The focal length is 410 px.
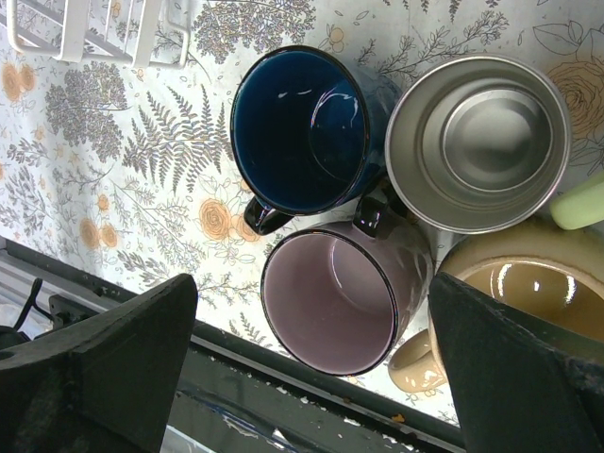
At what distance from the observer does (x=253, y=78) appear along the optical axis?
0.23 metres

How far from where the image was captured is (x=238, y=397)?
0.42m

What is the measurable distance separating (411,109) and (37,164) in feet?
1.71

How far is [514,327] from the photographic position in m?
0.09

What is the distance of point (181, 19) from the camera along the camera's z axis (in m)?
0.35

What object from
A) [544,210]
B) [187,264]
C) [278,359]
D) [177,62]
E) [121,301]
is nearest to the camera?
[544,210]

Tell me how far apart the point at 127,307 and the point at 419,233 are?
20.9 cm

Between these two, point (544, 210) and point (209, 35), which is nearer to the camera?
point (544, 210)

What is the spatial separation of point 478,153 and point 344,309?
0.14 meters

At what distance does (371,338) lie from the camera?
24.7 cm

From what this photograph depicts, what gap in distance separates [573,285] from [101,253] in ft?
1.59

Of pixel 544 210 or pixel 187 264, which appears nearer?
pixel 544 210

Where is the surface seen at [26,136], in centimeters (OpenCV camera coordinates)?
(-35.5, -11.6, 53.5)

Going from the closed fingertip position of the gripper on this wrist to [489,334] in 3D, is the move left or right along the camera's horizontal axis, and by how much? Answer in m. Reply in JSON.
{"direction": "right", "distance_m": 0.041}

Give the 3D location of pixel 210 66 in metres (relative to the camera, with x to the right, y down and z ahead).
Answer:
(-0.077, -0.136, 0.350)

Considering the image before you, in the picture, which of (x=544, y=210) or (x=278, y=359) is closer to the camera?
(x=544, y=210)

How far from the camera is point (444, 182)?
24.1 centimetres

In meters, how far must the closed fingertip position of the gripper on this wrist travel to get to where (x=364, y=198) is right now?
0.08

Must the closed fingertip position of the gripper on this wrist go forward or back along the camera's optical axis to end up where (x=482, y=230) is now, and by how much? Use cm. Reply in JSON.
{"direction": "forward", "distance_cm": 3.1}

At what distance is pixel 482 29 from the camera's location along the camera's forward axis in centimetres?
23.6

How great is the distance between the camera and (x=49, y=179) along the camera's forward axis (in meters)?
0.53

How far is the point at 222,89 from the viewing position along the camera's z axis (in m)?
0.35

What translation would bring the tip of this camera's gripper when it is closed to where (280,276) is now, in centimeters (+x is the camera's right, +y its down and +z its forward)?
(-1.7, 1.1, 10.7)

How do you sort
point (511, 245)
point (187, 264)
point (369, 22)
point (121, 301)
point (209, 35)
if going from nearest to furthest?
1. point (511, 245)
2. point (369, 22)
3. point (209, 35)
4. point (187, 264)
5. point (121, 301)

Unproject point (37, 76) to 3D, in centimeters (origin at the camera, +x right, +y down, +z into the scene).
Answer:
(-31.5, -17.8, 49.2)

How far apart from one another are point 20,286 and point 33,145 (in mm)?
248

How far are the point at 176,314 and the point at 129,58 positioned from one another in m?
0.27
